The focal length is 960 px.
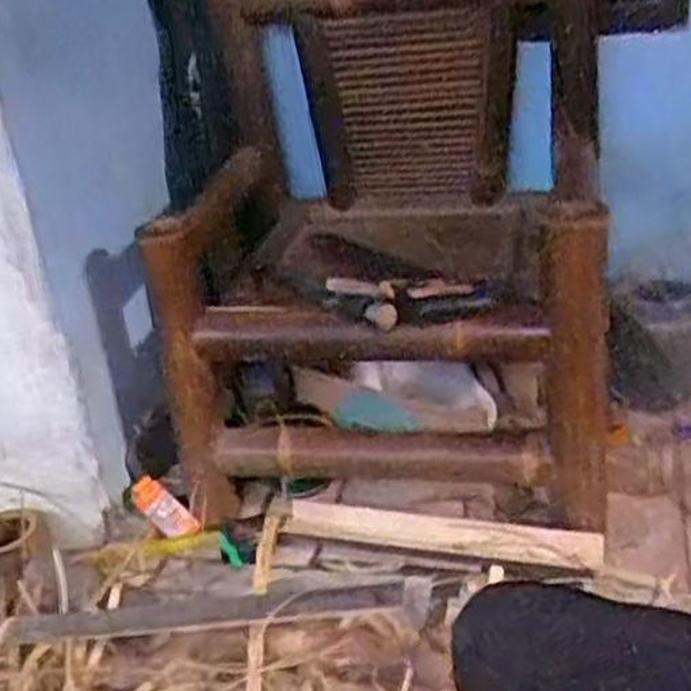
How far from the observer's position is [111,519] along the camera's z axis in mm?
1384

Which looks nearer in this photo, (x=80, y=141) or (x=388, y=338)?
(x=388, y=338)

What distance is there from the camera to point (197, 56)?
163.6 centimetres

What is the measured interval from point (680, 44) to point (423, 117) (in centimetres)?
43.8

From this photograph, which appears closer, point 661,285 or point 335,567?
point 335,567

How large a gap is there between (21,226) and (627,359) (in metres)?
0.930

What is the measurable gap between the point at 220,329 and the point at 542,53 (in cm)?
68.0

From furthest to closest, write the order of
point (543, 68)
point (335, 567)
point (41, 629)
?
point (543, 68) → point (335, 567) → point (41, 629)

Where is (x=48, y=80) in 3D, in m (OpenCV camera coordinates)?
(-0.388, -0.346, 1.229)

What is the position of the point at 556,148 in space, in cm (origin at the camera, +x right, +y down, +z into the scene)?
(34.4, -32.2, 155.6)

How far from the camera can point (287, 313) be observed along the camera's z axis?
1.268 meters

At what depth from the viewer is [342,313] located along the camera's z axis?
121.4 cm

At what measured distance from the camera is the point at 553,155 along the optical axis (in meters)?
1.571

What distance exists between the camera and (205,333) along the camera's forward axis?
1.261 metres

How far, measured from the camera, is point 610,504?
4.562ft

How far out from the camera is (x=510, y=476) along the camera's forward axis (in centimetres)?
130.8

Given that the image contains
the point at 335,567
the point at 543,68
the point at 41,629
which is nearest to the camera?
the point at 41,629

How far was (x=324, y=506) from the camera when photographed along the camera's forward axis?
1431 millimetres

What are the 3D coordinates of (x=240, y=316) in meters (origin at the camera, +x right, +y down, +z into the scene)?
(-0.139, -0.039, 1.263)

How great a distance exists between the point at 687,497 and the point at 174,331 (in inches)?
30.71

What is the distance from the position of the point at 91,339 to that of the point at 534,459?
2.041ft

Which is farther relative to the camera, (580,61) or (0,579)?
(580,61)

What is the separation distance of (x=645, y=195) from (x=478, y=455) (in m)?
0.573
